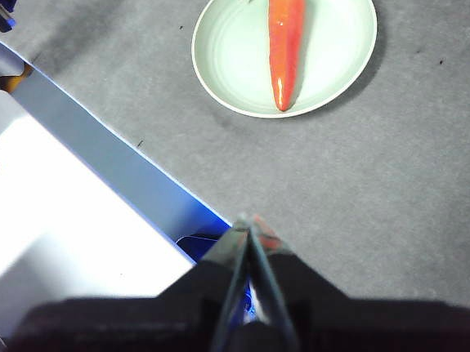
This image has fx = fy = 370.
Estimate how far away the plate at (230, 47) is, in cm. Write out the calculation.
True size ≈ 20.0 cm
Edge pixels: (192, 45), (375, 35)
Apparent size = √((375 − 192)² + (45 − 35)²) = 183 px
Distance = focal length × true size ÷ apparent size = 370 × 20.0 ÷ 183 = 40.4 cm
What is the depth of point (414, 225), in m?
0.324
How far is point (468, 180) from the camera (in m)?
0.326
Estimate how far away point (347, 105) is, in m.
0.378
